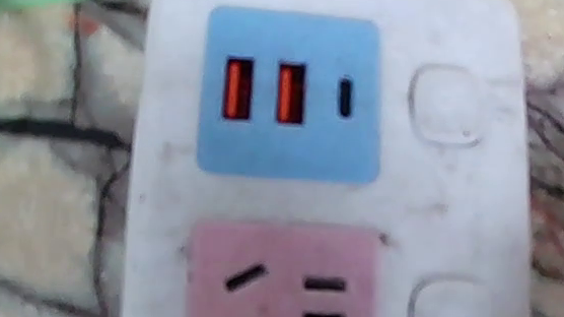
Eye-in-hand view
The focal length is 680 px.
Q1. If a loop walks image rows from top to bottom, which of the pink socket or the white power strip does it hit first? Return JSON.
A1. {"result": "the white power strip"}

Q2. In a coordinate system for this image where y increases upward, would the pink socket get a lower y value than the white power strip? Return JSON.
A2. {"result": "yes"}

